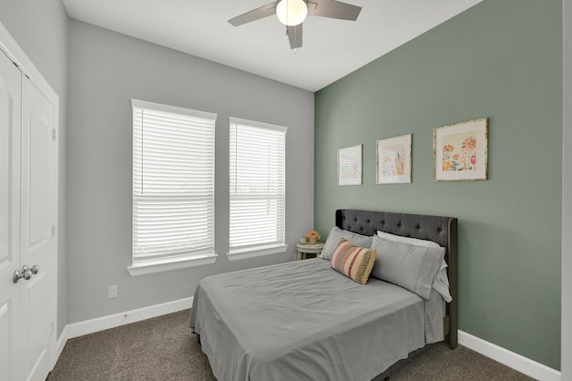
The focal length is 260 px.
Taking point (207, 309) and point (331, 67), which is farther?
point (331, 67)

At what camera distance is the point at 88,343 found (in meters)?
2.36

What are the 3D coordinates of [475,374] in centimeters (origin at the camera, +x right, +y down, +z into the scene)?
(146, 141, 198)

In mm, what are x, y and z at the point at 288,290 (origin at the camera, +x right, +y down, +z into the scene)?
(19, 840, 2164)

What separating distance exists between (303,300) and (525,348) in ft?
5.77

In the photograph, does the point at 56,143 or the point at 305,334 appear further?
the point at 56,143

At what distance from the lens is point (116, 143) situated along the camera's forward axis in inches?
105

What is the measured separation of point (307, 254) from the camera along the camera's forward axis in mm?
3834

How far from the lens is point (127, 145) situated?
2713mm

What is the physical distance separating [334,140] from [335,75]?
0.90 meters

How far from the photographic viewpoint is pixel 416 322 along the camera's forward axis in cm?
199

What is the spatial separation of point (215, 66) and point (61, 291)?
2.87 metres

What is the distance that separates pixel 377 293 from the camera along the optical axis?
2084 millimetres

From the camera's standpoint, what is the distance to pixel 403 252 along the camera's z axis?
232 centimetres

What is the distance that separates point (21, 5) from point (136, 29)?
4.12 ft

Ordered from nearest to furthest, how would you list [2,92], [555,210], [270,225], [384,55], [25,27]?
1. [2,92]
2. [25,27]
3. [555,210]
4. [384,55]
5. [270,225]

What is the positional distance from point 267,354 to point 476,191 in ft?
7.12

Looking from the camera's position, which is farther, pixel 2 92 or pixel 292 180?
pixel 292 180

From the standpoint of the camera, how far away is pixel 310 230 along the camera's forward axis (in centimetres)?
414

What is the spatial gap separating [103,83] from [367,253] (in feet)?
10.2

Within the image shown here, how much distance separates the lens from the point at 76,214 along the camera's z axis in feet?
8.13

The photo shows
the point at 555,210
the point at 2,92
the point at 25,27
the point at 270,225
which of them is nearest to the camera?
the point at 2,92

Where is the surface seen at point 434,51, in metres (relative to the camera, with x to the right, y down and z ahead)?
(1.49, -1.39, 2.58)
